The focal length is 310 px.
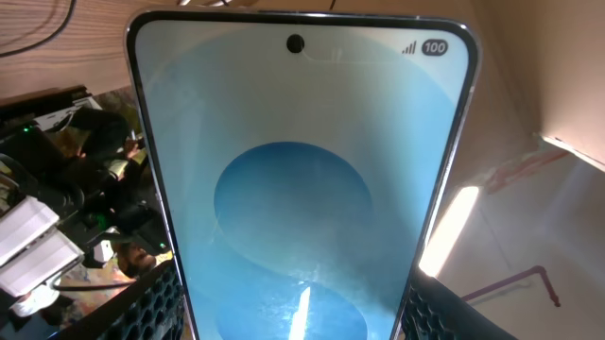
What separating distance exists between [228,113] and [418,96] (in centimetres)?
4.1

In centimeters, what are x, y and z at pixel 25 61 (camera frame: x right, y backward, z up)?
(-31.3, -34.2, 12.3)

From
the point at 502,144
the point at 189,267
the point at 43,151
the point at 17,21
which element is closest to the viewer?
the point at 189,267

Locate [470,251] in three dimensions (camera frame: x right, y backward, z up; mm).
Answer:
(1360, -2477, -659)

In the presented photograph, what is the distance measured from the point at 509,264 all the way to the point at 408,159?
2.88m

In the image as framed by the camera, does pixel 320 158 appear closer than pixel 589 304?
Yes

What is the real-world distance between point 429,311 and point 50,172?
1.661 ft

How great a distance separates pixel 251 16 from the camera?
6.1 centimetres

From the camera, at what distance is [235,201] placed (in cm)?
7.7

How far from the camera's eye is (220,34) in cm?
6.2

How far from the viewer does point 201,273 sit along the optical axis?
0.09 meters

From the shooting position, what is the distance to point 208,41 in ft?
0.21

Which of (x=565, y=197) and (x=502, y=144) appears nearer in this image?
(x=502, y=144)

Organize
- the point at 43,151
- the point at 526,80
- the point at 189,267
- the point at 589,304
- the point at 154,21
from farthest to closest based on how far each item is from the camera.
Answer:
the point at 589,304
the point at 526,80
the point at 43,151
the point at 189,267
the point at 154,21

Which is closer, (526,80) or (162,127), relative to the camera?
(162,127)

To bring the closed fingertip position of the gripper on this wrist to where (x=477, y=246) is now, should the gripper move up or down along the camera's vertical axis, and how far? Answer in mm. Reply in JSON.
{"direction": "down", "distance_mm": 585}

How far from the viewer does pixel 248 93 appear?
0.07m

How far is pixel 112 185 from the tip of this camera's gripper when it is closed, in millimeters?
426

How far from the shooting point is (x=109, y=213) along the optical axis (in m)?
0.44

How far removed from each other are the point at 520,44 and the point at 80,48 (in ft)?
2.80

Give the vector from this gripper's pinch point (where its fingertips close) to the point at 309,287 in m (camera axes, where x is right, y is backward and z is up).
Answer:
(0.003, 0.004, -0.001)

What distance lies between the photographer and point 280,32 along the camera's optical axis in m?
0.06

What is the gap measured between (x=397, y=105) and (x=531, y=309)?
2.96m

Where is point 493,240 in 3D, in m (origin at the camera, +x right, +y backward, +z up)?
(1.531, -2.439, -0.559)

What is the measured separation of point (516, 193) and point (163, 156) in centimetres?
298.3

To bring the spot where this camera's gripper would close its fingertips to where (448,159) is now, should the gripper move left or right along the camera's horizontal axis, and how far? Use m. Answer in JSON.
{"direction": "right", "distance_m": 0.035}

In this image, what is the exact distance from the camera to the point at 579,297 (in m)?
2.19
